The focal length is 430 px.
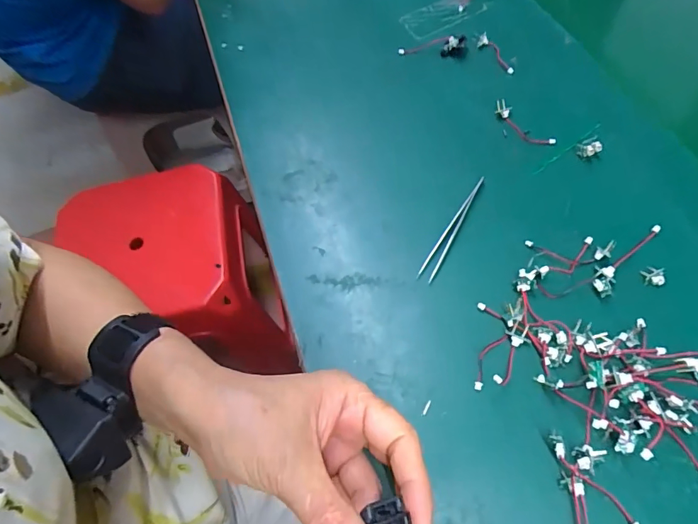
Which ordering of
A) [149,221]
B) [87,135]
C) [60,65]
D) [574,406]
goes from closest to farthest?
[574,406] < [149,221] < [60,65] < [87,135]

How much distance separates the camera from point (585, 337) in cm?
28.4

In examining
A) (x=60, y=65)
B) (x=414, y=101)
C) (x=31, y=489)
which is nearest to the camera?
(x=31, y=489)

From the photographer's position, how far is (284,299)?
1.092 ft

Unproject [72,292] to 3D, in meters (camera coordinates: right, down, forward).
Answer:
(-0.199, 0.022, 0.312)

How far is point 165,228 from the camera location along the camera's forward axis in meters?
0.740

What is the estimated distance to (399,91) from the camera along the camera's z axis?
466 millimetres

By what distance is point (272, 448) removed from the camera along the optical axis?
20.3cm

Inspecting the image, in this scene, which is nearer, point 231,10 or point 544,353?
point 544,353

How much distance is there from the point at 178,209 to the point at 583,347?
26.29 inches

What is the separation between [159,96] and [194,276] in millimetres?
424

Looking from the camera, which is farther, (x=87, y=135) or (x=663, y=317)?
(x=87, y=135)

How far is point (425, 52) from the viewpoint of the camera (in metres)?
0.463

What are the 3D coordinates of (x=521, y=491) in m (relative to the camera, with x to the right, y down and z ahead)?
(0.100, 0.133, 0.252)

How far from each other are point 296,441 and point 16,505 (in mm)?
114

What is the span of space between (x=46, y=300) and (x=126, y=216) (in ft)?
1.560

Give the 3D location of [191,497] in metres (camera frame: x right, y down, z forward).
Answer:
(-0.120, 0.180, 0.331)

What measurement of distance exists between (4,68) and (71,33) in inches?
72.64

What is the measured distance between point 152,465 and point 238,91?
1.262 ft

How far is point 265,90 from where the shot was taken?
496 millimetres

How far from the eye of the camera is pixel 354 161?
42.4cm

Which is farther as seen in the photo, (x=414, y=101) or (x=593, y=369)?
(x=414, y=101)

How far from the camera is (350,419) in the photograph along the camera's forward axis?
226mm
